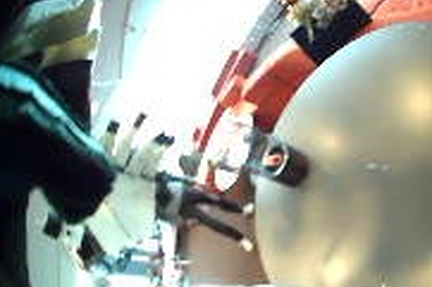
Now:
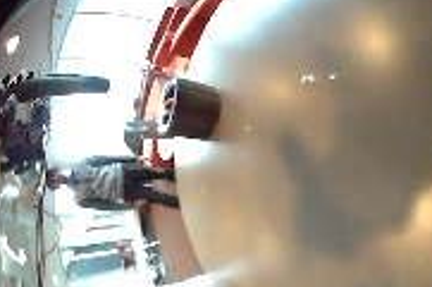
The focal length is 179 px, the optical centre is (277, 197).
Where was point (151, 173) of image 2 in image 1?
[205, 198]
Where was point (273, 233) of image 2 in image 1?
[340, 252]
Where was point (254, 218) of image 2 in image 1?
[327, 243]
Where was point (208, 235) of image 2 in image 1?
[283, 254]
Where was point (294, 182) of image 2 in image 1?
[359, 223]
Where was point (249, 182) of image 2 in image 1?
[327, 220]
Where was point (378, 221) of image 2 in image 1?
[402, 245]
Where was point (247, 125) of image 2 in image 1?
[330, 185]
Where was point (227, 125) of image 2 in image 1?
[314, 182]
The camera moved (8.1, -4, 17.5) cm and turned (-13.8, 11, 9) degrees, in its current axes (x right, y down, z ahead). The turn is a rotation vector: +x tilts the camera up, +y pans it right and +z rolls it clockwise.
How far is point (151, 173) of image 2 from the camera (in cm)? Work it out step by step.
Same point in image 1: (205, 198)
Lens distortion: too large to triangulate
Estimated depth ≈ 162.7 cm
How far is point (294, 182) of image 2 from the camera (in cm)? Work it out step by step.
Same point in image 1: (359, 223)
Lens distortion: too large to triangulate
Estimated depth ≈ 21.2 cm
